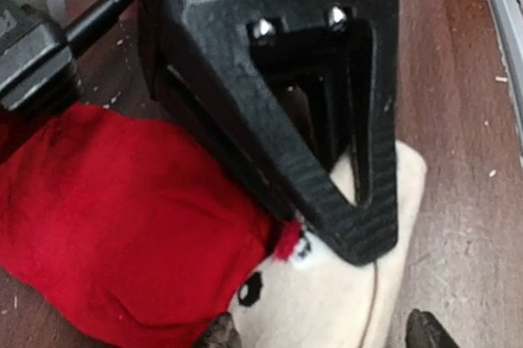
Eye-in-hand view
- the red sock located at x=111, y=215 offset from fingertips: left by 3in / up by 0in / forward by 1in
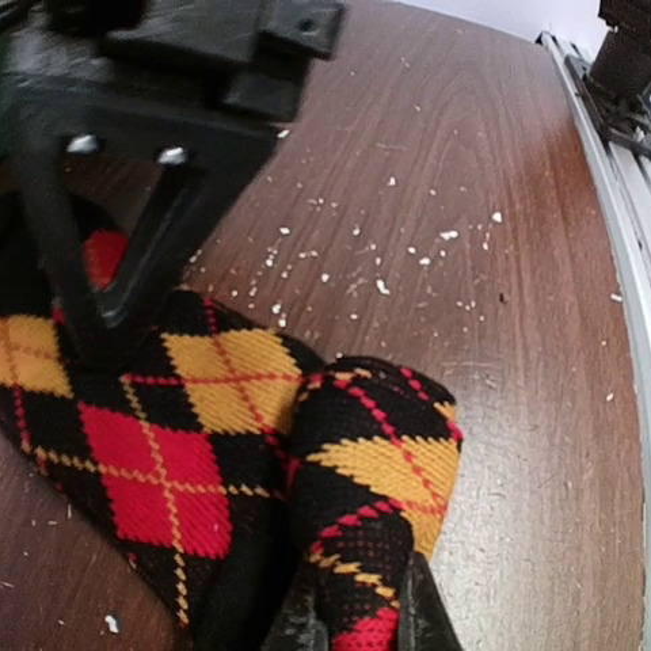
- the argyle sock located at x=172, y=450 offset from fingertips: left by 2in / up by 1in / forward by 1in
